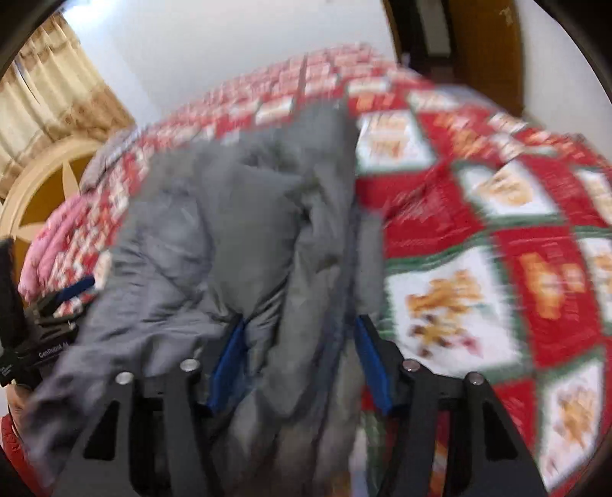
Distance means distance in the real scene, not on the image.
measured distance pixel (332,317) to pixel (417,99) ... 33.6 centimetres
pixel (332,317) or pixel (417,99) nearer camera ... Pixel (332,317)
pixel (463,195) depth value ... 14.4 centimetres
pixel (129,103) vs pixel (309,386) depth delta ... 130.7 centimetres
